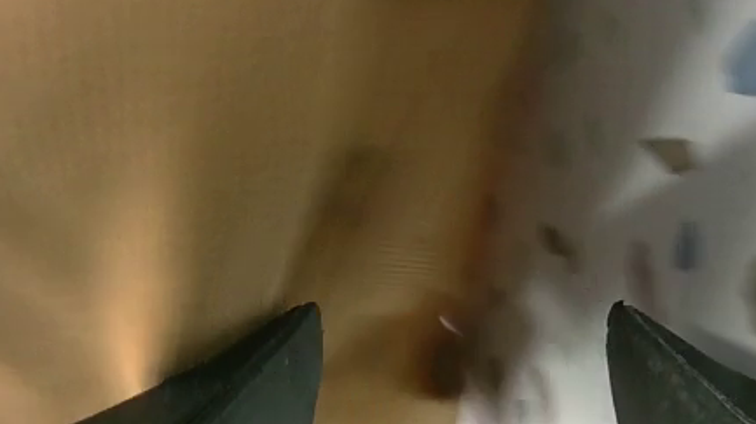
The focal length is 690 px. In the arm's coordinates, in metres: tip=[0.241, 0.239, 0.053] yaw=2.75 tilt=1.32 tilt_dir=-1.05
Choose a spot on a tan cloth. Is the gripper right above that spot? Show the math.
Tan cloth: pixel (208, 49)
Going straight down, the gripper lands at: (645, 304)
Gap right in the image ≈ 0.018 m (measured in the arm's xy plane; from this camera angle, the point appears left of the landing spot)
Gap up in the image ≈ 0.057 m
Image right, in the arm's axes = (cos(yaw), sin(yaw)) = (cos(2.75), sin(2.75)) = (-0.924, 0.382)
Image up, in the arm's axes = (-sin(yaw), cos(yaw)) = (-0.382, -0.924)
Move = gap right · image right + gap up · image up = 0.018 · (-0.924, 0.382) + 0.057 · (-0.382, -0.924) = (-0.038, -0.046) m
Target = tip + move = (0.241, 0.239) + (-0.038, -0.046) = (0.203, 0.193) m
Distance to move = √((-0.038)² + (-0.046)²) = 0.060 m
Lined up (within 0.02 m)? 0.060 ≥ 0.02, so no
